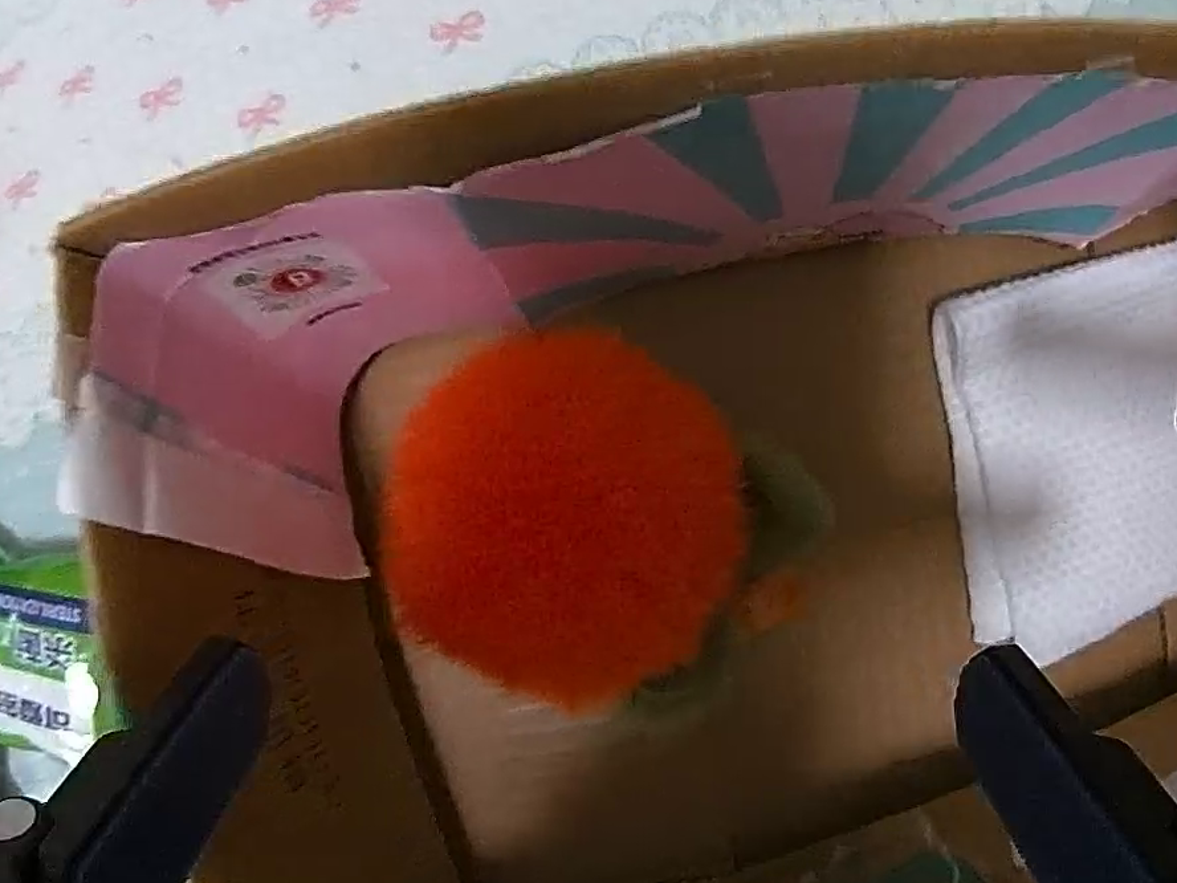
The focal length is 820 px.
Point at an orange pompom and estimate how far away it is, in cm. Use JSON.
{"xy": [560, 509], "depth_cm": 14.5}
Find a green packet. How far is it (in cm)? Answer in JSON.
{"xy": [7, 654], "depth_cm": 17.0}
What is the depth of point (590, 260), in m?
0.17
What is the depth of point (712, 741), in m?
0.19
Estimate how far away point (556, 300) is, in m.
0.19
